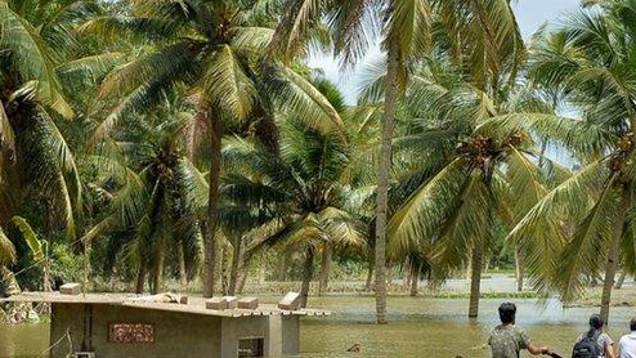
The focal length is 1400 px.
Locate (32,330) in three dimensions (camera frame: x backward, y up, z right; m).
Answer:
(-34.21, -3.60, -6.78)

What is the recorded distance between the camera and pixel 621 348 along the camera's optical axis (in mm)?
20448

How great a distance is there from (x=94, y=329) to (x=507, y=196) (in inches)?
559

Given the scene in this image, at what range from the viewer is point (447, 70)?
125ft

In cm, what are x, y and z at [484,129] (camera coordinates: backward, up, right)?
(-3430, 122, 410)

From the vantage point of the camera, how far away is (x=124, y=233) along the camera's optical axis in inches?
1722

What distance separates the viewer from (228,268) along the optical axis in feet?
207

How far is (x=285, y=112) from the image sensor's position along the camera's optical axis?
120 feet

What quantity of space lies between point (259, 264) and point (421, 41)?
42.6 metres

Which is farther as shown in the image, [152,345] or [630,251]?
[630,251]

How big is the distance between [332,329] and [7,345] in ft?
28.6

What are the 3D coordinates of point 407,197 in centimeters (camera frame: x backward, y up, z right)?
(-3706, -50, 236)

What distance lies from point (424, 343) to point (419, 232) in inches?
232

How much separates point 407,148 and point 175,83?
6.23 meters

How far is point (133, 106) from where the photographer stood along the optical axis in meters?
34.9

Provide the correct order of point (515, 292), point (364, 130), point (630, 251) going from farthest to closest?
point (515, 292) > point (364, 130) > point (630, 251)

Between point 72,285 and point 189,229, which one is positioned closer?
point 72,285

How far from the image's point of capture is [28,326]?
1421 inches

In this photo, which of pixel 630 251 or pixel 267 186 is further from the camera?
pixel 267 186

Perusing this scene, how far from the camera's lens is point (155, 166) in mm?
42637

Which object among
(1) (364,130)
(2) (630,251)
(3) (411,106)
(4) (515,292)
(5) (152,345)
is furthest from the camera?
(4) (515,292)

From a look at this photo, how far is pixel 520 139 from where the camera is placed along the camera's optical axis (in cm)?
3512

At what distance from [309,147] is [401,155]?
2.55 metres
